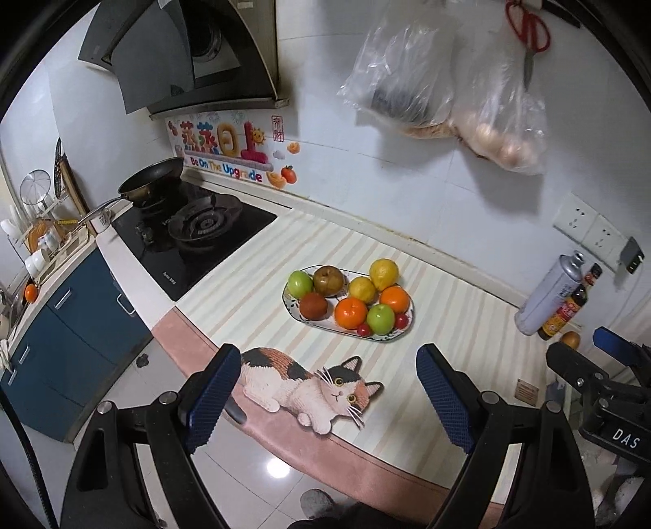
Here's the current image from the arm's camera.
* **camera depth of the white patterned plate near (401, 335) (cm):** 48.8
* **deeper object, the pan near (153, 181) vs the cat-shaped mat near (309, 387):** pan
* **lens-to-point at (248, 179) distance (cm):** 82.5
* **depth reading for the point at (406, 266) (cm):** 61.5
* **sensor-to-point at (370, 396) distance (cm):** 40.4
